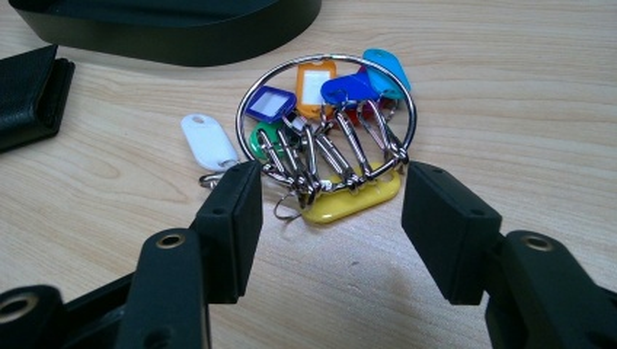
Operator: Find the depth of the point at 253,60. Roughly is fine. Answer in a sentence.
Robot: The point at 253,60 appears at a camera distance of 0.22 m.
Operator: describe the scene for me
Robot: A large metal ring holding clips and colorful plastic tags lies on a light wood-grain table, between two black gripper fingers. Behind it is part of a black tray with rounded edges, and a black wallet-like item sits at the left edge.
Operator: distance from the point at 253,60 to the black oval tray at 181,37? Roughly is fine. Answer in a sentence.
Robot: Taking depth into account, the point at 253,60 and the black oval tray at 181,37 are 0.05 m apart.
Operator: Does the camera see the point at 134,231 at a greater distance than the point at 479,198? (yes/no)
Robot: Yes
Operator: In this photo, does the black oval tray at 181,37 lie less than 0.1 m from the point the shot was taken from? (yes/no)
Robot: No
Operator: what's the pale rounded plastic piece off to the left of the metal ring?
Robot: It's a plastic key tag with a small metal ring on it.
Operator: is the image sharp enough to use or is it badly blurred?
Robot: usable, slightly soft
